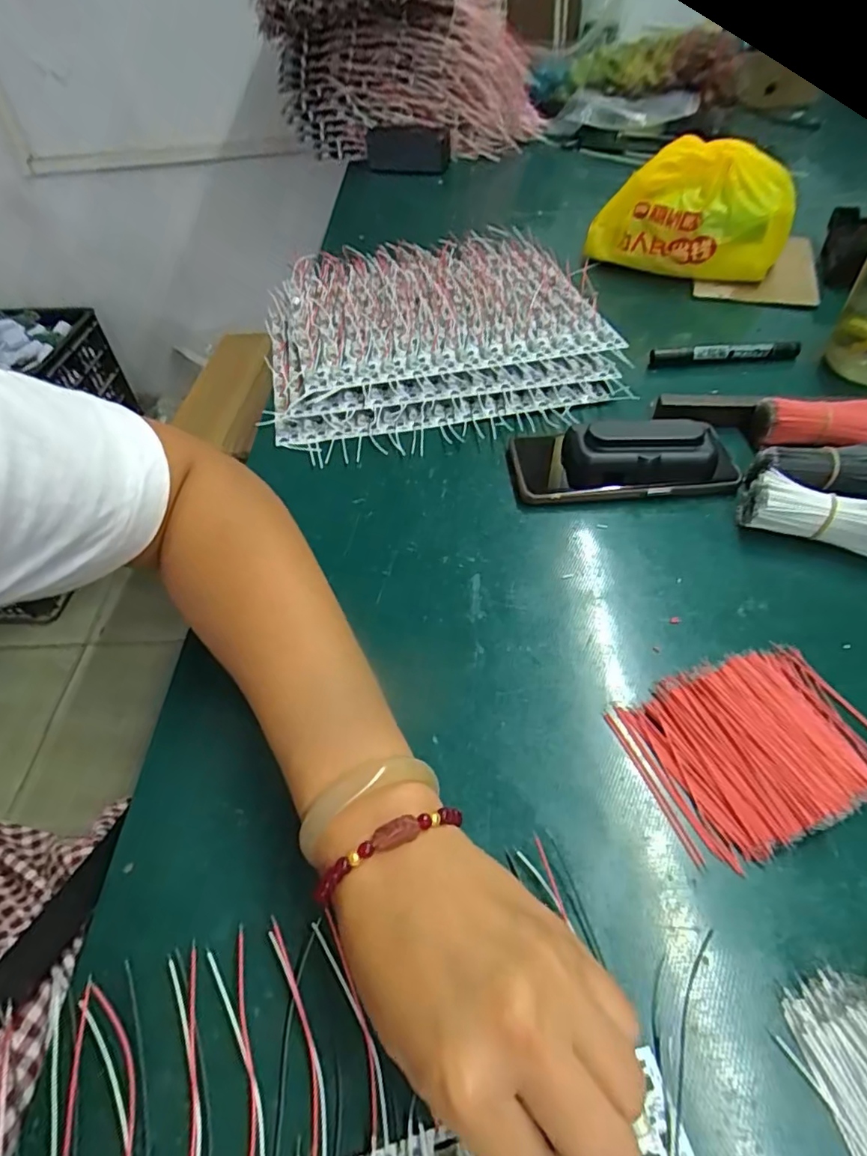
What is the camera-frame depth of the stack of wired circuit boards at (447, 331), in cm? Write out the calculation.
Edge pixels: (273, 406), (627, 343)
Actual size across the view ~ 36.7 cm
Size in pixels = sqrt((627 - 273)**2 + (406 - 343)**2) = 360 px
Focal length ~ 570 px
Distance from the camera = focal length * actual size / size in pixels = 570 * 36.7 / 360 = 58.1 cm
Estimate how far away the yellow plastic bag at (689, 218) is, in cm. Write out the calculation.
Edge pixels: (591, 222), (793, 222)
Actual size across the view ~ 21.6 cm
Size in pixels = 793 - 591 = 202 px
Distance from the camera = focal length * actual size / size in pixels = 570 * 21.6 / 202 = 61.0 cm
